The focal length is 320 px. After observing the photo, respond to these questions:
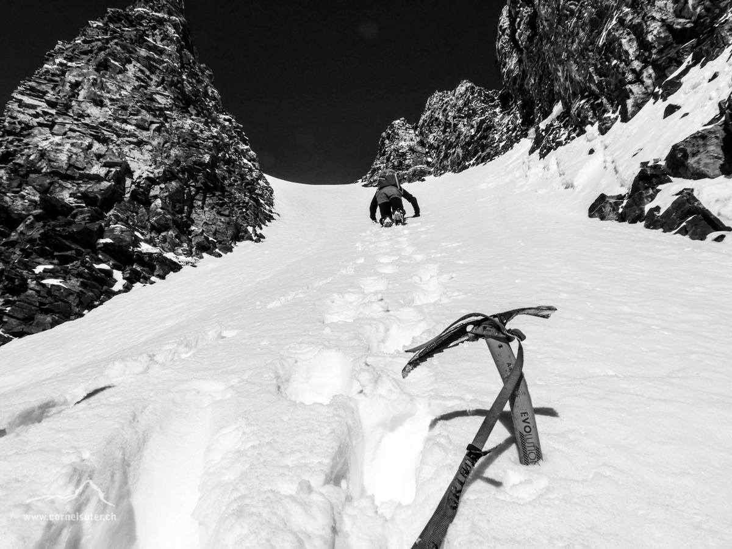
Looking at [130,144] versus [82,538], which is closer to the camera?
[82,538]

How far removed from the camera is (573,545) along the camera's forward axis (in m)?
1.30

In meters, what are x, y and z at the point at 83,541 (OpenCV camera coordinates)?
(-1.30, 1.23, 1.48)

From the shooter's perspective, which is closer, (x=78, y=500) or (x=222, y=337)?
(x=78, y=500)

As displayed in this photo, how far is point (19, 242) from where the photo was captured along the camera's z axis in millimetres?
11219

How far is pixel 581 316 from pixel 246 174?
2364cm

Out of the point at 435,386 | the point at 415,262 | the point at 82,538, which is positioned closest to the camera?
the point at 82,538

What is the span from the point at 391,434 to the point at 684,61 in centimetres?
1476

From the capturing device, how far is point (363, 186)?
4434 centimetres

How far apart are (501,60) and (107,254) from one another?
1793 inches

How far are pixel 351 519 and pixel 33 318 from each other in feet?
43.1

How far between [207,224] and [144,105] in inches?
334

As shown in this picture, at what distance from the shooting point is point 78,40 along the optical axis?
19.7 m

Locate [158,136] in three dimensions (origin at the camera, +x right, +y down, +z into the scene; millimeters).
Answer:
(-11223, -7454, 17359)

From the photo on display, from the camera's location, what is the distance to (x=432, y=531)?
50.7 inches

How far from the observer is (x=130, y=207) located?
553 inches

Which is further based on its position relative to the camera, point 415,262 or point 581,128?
point 581,128

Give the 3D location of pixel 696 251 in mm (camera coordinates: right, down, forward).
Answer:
(5379, -382, 5207)

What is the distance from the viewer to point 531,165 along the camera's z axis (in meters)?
17.4

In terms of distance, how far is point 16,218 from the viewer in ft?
37.9

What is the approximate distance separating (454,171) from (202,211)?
38.0 meters

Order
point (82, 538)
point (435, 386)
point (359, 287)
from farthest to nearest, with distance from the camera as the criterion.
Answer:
1. point (359, 287)
2. point (435, 386)
3. point (82, 538)

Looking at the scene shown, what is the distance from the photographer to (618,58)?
12797mm
